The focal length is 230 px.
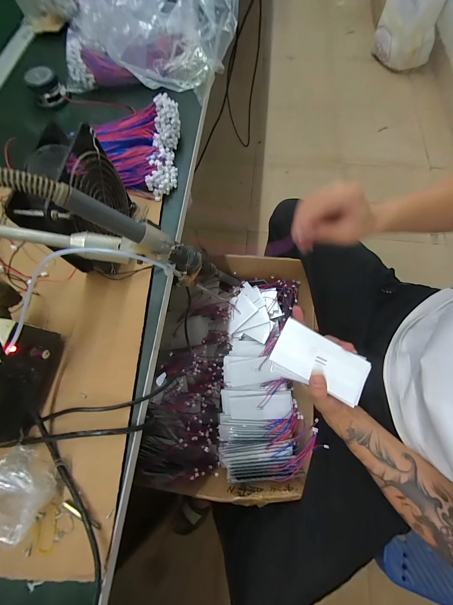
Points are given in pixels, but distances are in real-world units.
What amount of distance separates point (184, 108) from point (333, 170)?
4.245 feet

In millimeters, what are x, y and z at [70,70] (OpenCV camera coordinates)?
(-272, -405, 400)

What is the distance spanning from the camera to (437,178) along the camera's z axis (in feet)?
4.538

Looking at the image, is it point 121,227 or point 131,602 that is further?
point 131,602

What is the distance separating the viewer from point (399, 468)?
328 millimetres

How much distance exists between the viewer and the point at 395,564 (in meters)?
0.637

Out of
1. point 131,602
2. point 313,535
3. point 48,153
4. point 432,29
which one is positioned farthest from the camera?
point 432,29

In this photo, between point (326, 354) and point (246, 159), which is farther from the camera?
point (246, 159)

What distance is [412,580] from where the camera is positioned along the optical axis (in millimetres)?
615

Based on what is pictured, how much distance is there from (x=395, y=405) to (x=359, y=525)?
247mm

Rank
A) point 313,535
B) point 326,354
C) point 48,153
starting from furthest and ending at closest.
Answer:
point 313,535 → point 326,354 → point 48,153

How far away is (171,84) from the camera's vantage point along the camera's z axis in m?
0.343

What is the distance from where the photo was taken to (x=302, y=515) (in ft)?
1.440

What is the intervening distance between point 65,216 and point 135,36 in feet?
1.179

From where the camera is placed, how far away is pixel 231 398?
1.746 ft

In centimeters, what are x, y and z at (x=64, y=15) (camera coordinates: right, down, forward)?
(-33.2, -58.9, 47.0)

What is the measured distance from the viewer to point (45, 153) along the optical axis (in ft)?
0.702

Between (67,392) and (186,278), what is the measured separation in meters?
0.198

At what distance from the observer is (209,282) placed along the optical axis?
2.170ft

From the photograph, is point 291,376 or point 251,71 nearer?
point 291,376

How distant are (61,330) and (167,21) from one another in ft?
1.632

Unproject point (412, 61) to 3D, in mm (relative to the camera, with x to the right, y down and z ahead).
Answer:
(1397, -1801, 1714)

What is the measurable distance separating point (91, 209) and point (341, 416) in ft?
1.386
